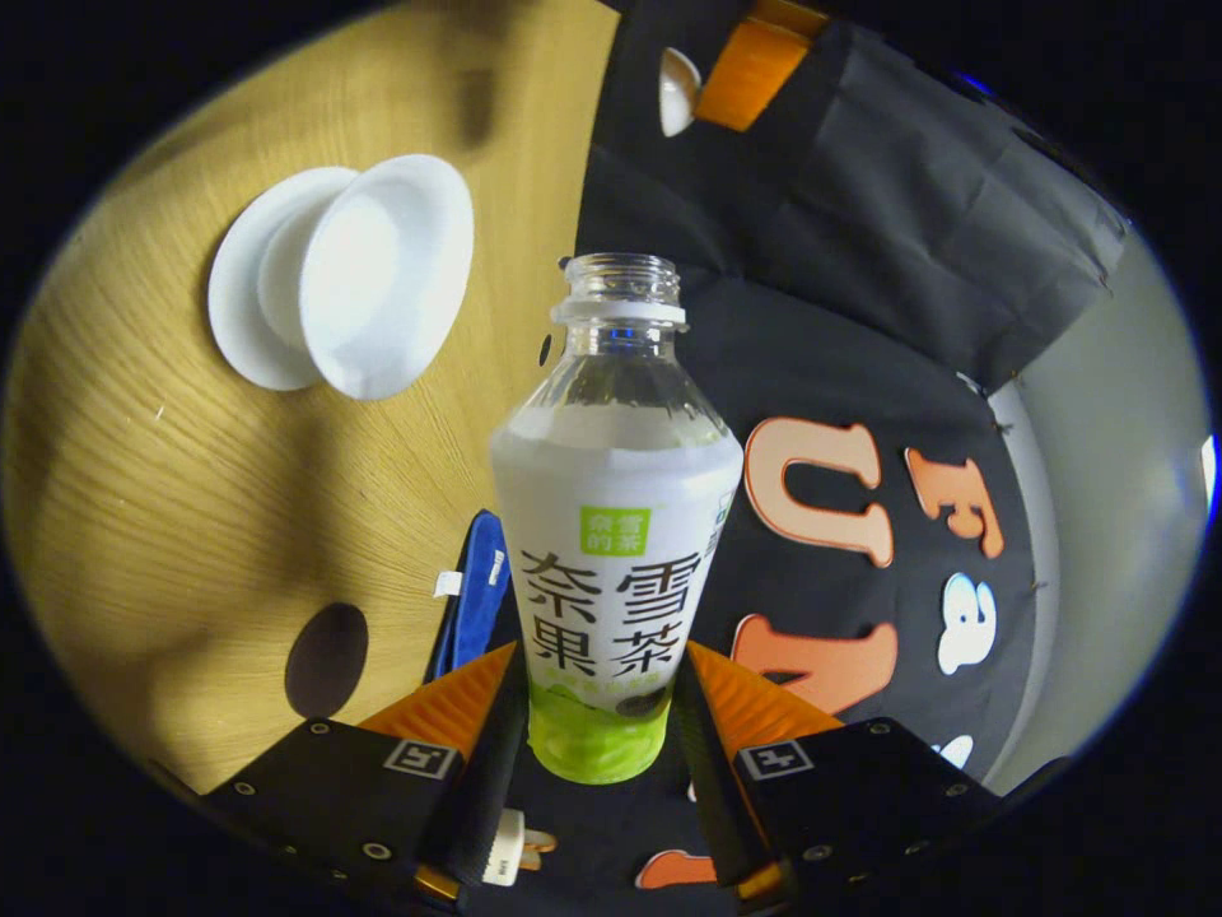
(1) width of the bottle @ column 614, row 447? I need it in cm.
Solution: 4.7 cm
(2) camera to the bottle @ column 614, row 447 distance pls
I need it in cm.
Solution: 7.0 cm
